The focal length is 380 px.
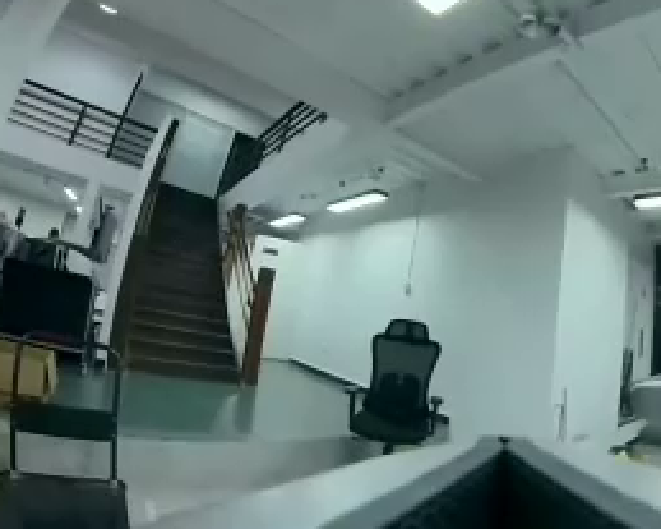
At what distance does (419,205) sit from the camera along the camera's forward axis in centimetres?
426.6

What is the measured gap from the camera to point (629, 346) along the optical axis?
328.9cm

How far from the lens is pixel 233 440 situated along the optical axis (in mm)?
2513

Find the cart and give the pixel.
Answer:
(34,527)

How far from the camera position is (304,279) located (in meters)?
6.480

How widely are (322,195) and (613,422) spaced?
4.701m

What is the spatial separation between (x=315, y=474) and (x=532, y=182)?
112.44 inches

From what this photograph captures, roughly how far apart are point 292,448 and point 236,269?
11.701 ft

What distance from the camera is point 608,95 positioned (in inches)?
75.71

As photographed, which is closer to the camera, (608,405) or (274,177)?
(608,405)

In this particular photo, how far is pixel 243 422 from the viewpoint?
115.17 inches

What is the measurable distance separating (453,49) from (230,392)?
346.8 centimetres

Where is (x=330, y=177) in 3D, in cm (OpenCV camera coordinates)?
(-2.8, -107.3, 496.0)

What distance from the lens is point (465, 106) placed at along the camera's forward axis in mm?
2650

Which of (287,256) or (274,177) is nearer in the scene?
(274,177)

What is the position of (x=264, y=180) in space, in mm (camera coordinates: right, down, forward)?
(-929, -1129, 5567)

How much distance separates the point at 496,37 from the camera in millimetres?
1884

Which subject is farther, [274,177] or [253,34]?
[274,177]
